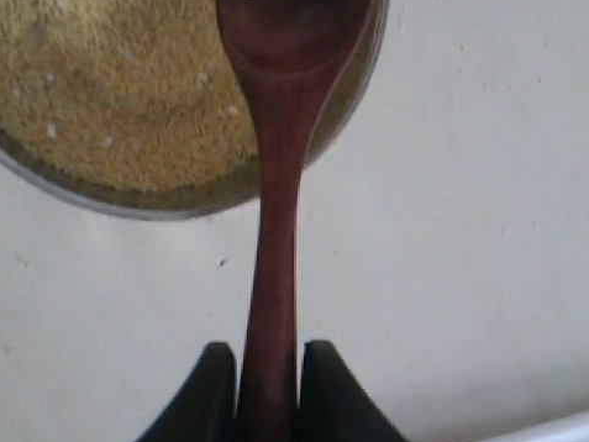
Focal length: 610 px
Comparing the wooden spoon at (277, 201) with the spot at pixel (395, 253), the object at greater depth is the spot at pixel (395, 253).
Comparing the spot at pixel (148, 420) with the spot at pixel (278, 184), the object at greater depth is the spot at pixel (148, 420).
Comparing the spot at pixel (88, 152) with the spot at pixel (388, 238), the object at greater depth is the spot at pixel (388, 238).
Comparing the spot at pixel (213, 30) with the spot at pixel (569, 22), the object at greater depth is the spot at pixel (569, 22).
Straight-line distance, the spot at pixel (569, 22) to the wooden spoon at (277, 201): 0.248 m.
